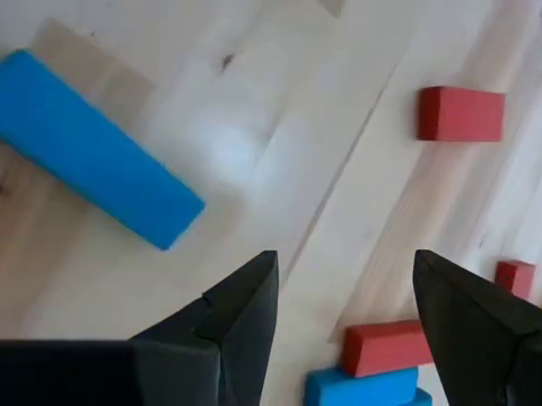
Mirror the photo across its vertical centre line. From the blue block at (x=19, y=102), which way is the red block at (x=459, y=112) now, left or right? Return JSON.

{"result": "left"}

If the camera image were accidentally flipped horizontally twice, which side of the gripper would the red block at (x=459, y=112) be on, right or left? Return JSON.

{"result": "right"}

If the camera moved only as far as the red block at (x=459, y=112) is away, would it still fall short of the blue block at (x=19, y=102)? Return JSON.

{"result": "no"}

